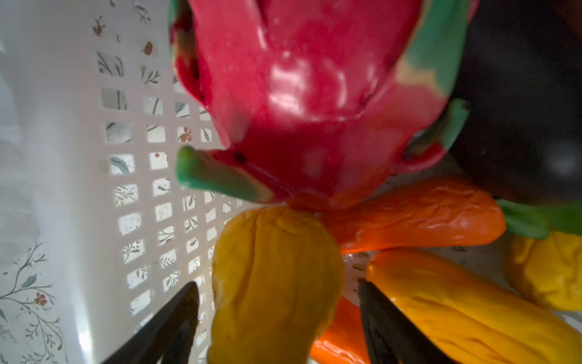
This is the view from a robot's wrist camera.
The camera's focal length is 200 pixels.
How far do I need to slide sideways to line up with the orange toy carrot near 439,211?
Right 83 mm.
How far do I need to slide sideways to line up with the wrinkled yellow-orange fruit near 482,324?
Right 95 mm.
How far ahead of your fingertips is the orange toy carrot near 439,211, counting only the way the gripper faces?
Roughly 23 mm.
